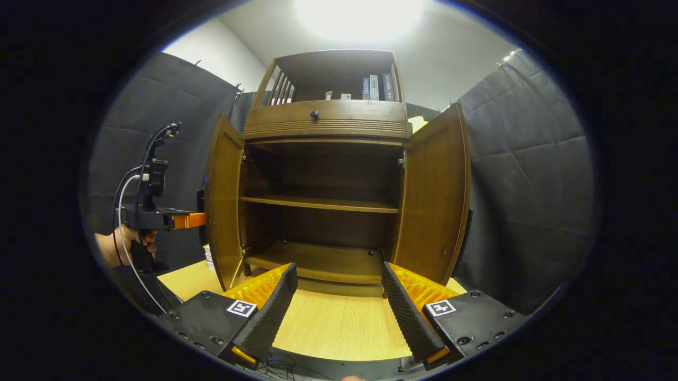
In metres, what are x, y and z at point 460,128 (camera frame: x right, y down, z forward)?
(0.172, -0.107, 0.181)

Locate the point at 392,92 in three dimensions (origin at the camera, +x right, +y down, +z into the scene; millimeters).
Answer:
(219, -481, 564)

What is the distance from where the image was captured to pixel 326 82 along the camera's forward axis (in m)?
0.75

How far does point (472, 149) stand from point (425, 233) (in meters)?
0.93

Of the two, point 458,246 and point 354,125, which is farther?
point 354,125

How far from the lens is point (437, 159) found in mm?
266

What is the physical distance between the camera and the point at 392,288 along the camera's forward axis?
109 millimetres

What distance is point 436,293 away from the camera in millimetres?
80

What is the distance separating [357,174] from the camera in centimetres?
79.9

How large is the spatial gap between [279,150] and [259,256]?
0.47 m

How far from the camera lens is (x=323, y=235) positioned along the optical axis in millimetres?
839

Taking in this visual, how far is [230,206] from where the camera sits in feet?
1.31

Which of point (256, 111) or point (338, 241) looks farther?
point (338, 241)

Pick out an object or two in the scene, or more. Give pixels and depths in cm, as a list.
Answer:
- light tabletop [339, 323]: 34.7 cm
- cabinet [323, 174]: 80.7 cm

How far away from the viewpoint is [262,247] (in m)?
0.65

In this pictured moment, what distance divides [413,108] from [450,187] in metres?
1.32

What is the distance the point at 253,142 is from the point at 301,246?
1.826 ft

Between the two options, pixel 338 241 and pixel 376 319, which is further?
pixel 338 241
